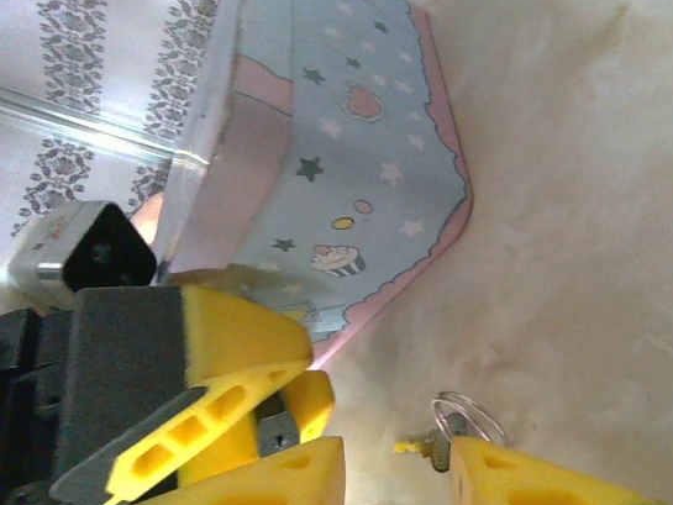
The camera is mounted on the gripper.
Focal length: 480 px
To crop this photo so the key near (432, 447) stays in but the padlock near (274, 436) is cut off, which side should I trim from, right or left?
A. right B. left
B

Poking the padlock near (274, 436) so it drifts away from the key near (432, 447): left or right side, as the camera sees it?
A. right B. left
A

